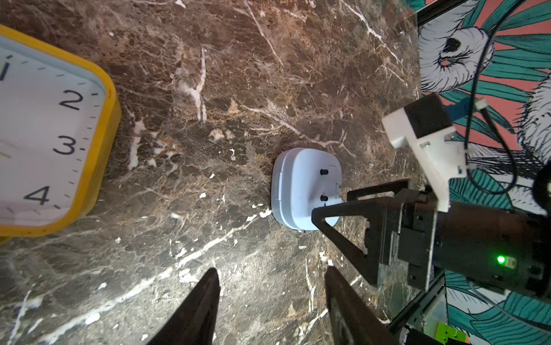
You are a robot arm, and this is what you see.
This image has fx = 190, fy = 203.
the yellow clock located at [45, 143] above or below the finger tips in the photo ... above
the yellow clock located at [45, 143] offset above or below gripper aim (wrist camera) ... 0.050 m up
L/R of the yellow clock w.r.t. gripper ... left
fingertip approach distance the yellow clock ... 0.043 m
